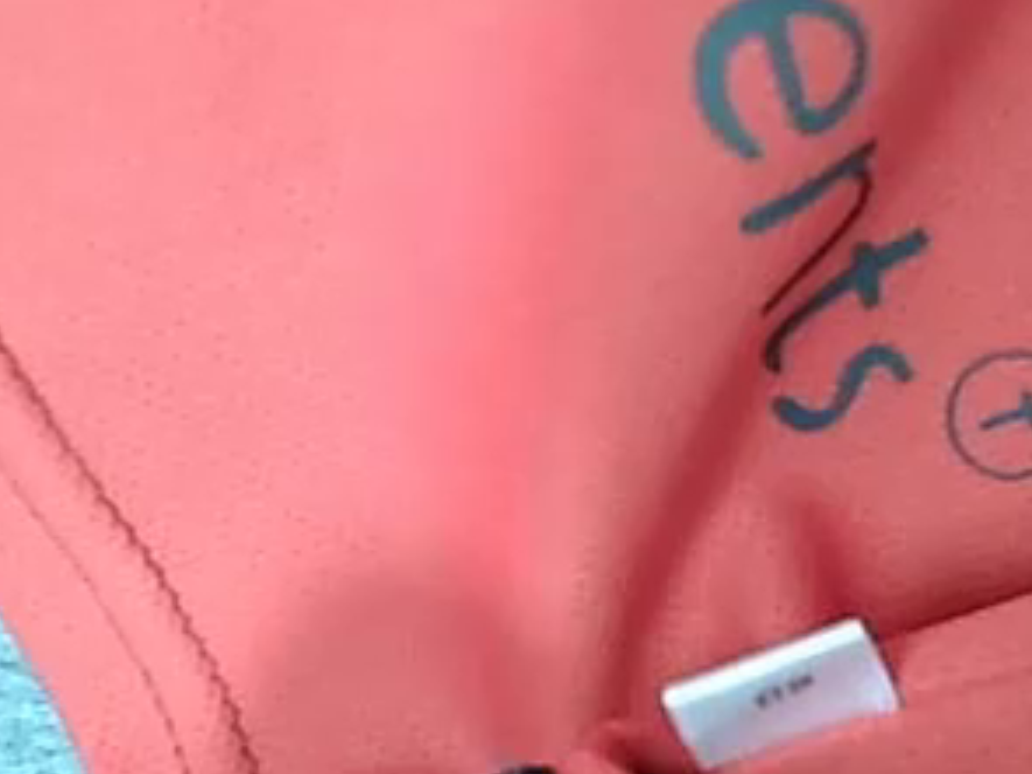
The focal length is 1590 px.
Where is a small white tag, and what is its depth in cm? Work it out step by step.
Pixel: (778, 688)
Edges: (677, 731), (883, 661)
Size in the image = sqrt((883 - 677)^2 + (731 - 661)^2) = 218 px
Physical size: about 2.0 cm
Distance = focal length * physical size / size in the image = 1590 * 2.0 / 218 = 14.6 cm
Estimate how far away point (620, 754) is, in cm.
14.9
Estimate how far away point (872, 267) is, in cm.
13.4
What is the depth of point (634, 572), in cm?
14.4
